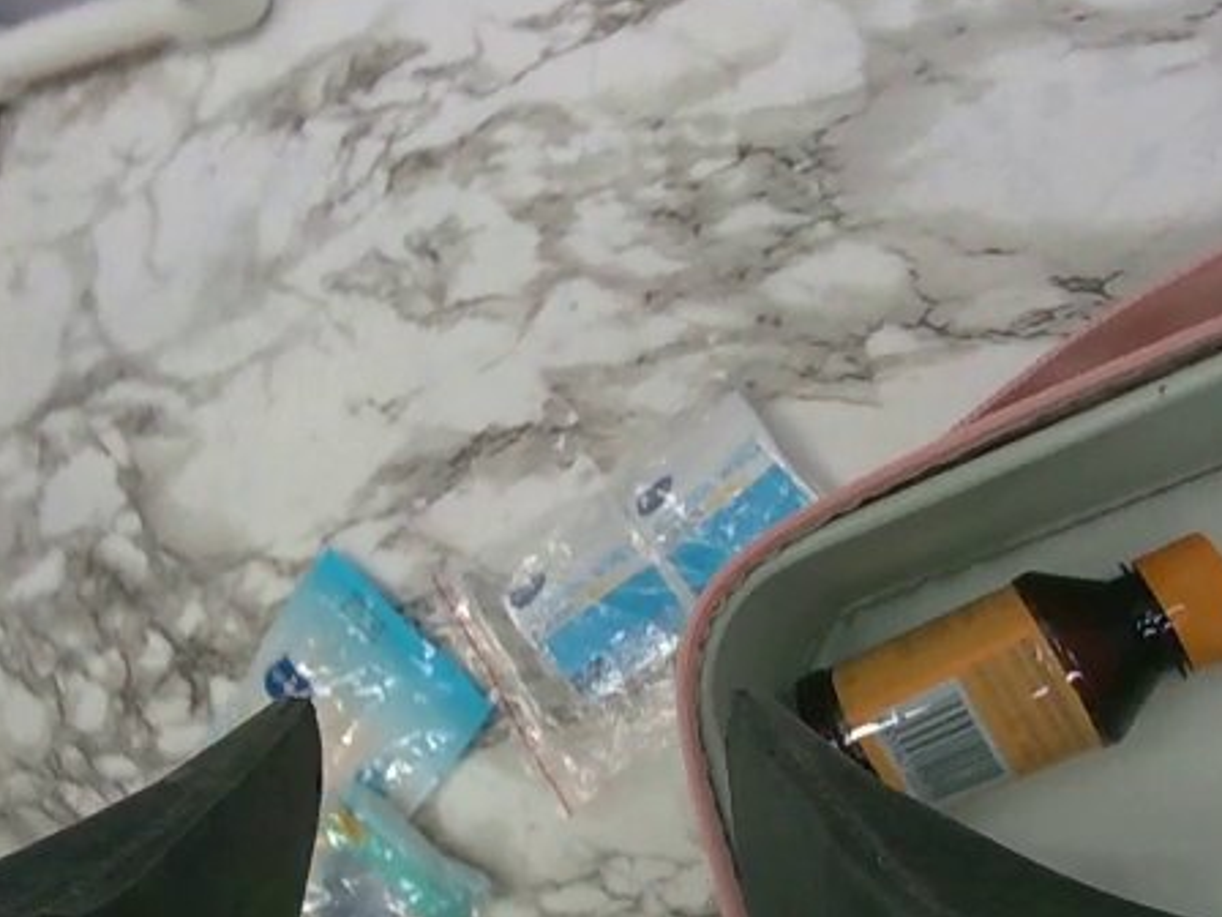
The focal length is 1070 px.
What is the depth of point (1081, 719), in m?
0.236
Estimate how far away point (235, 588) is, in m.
0.428
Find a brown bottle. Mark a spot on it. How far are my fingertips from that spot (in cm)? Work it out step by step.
Where the fingertips would meet: at (520, 720), depth ≈ 14.9 cm
Brown bottle: at (1032, 675), depth ≈ 23.7 cm
Forward = object depth − fingertip depth = 23.7 − 14.9 = 8.8 cm
Right of the fingertips ≈ 11.0 cm
Down from the fingertips ≈ 0.2 cm
Distance = √(forward² + right² + down²) = √(8.8² + 11.0² + 0.2²) = 14.1 cm
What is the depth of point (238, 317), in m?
0.450
